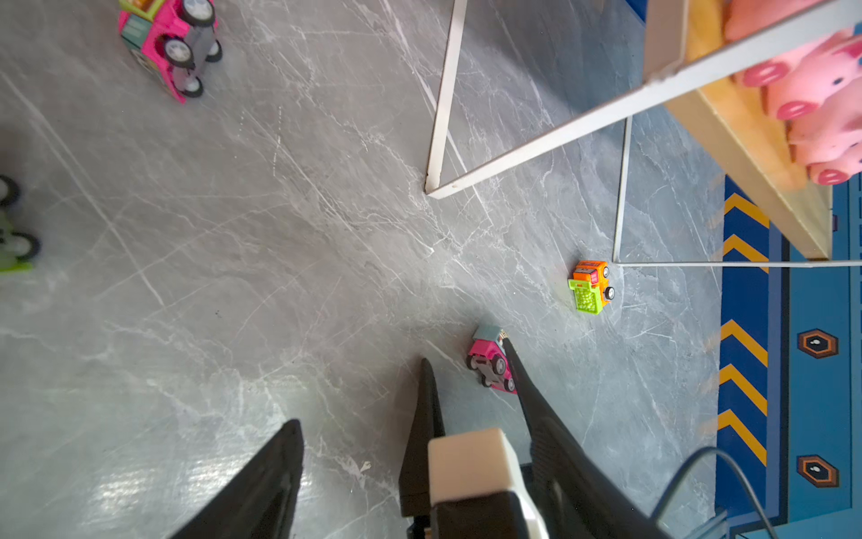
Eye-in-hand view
Between the pink car at (166, 28) and the orange-green car at (588, 283), the end effector is closest to the pink car.
